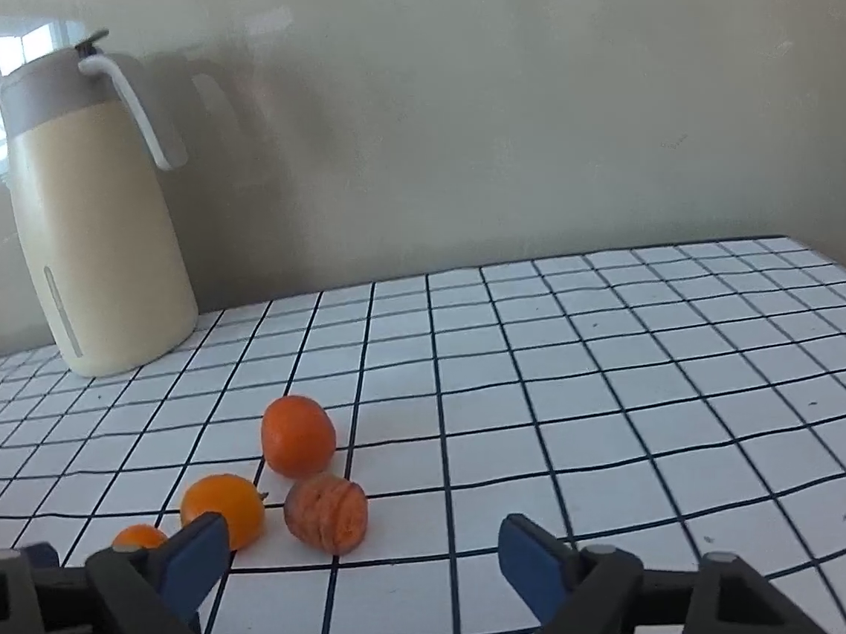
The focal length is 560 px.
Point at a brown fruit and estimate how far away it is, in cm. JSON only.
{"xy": [326, 508], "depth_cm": 20.9}
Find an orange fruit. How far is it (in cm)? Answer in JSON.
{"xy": [297, 431], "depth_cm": 25.2}
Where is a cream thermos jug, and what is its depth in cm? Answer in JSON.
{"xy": [82, 109], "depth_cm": 34.3}
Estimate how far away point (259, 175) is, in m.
0.478
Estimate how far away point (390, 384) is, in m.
0.331
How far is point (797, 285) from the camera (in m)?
0.337
